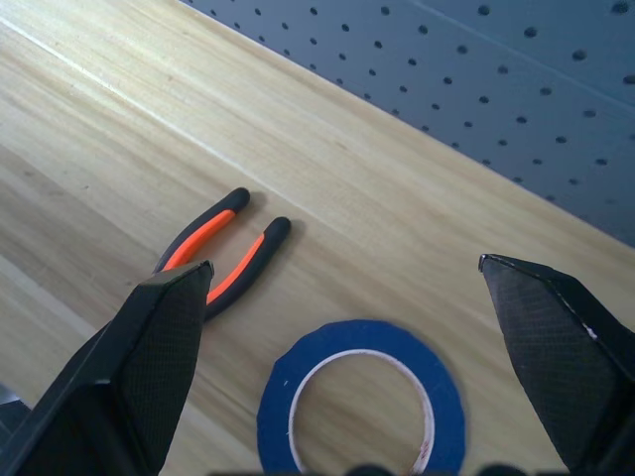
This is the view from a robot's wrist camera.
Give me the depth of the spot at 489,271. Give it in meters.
0.103m
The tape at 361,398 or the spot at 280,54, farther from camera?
The spot at 280,54
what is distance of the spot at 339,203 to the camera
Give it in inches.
10.3in
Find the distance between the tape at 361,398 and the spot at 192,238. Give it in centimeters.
13.5cm
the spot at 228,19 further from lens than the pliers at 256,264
Yes
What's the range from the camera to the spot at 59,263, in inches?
9.6in
